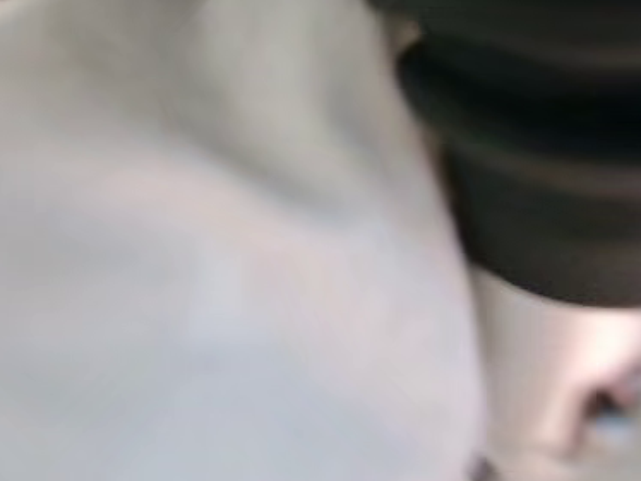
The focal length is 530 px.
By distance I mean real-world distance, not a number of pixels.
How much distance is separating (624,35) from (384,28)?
4.1cm

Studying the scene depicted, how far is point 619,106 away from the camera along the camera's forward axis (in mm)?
66

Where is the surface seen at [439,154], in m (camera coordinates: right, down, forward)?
(0.024, -0.017, 0.109)

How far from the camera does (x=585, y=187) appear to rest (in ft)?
0.23

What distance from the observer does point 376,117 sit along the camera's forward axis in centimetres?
9.5

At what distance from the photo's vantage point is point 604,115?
67 mm

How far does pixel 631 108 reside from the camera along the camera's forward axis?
2.60 inches

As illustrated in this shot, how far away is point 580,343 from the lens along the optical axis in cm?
11.9

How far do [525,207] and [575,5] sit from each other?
3.6cm

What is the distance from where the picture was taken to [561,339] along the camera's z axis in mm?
120

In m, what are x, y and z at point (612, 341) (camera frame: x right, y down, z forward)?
(0.061, 0.021, 0.116)

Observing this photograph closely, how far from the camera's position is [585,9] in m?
0.06

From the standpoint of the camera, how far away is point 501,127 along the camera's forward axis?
0.07m

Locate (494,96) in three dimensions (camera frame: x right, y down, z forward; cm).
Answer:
(2.2, -1.9, 7.2)
